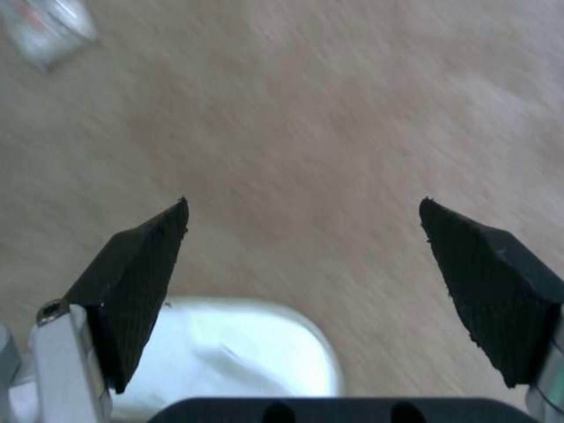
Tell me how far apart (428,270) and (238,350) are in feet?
0.802

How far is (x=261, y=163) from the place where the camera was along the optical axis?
1.148ft

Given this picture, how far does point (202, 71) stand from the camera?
36.0cm

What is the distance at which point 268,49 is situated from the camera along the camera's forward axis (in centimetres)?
38.1

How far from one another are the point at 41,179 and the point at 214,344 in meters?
0.230

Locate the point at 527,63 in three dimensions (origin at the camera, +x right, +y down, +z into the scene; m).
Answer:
(0.385, -0.170, 0.453)

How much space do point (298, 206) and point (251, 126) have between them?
9.6 centimetres

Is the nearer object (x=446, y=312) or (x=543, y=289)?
(x=543, y=289)

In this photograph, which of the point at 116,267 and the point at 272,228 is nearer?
the point at 116,267

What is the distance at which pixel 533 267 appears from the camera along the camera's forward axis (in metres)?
0.079

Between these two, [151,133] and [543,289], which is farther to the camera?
[151,133]

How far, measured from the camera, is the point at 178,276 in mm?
309

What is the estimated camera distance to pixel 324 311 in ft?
1.075

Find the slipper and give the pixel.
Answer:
[235, 352]

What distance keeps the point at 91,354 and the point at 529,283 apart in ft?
0.363

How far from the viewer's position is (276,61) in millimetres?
380

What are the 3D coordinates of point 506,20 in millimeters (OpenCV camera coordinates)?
(359, -225, 463)

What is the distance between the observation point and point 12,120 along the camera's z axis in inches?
12.24
